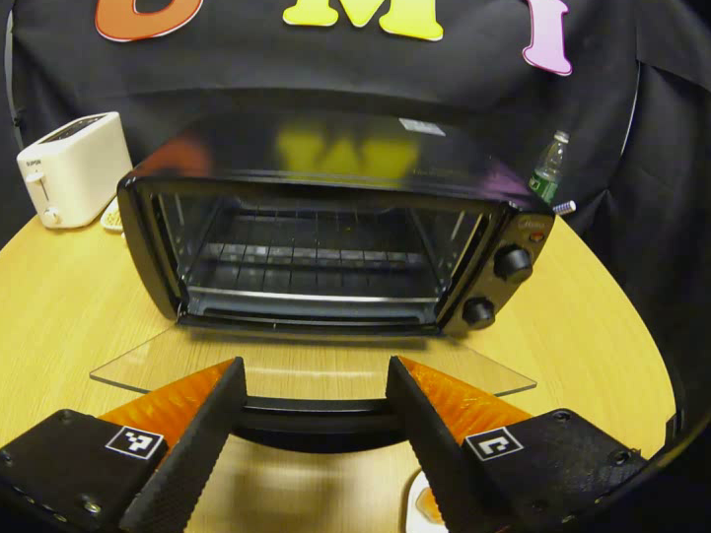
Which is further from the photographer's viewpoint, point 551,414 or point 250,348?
point 250,348

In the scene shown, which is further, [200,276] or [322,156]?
[200,276]

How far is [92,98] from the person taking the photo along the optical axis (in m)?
0.377

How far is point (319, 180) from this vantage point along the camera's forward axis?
16.9 centimetres

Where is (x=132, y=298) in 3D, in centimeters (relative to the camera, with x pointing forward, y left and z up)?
(27.8, 23.8, -4.5)

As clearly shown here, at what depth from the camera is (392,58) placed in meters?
0.470

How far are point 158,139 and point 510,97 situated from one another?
0.759 meters

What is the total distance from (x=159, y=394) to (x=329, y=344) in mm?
198

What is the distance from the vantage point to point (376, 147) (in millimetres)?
224

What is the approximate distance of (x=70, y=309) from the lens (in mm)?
239

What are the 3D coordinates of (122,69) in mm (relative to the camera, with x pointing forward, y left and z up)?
(361, 441, 424)

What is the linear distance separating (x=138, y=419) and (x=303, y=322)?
18.9cm

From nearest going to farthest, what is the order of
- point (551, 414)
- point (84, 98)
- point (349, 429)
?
point (551, 414), point (349, 429), point (84, 98)

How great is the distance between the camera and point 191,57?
0.394m

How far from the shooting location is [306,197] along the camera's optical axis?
172 mm

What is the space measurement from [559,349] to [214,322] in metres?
0.370

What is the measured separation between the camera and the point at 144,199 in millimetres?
162

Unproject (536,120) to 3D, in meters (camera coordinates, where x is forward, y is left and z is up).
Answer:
(0.584, -0.447, 0.376)

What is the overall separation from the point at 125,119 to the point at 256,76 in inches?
11.35

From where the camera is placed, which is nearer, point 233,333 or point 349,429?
point 349,429

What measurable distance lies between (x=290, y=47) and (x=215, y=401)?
60.1cm

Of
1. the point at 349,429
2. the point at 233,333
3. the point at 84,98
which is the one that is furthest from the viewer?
the point at 84,98

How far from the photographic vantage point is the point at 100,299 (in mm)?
263
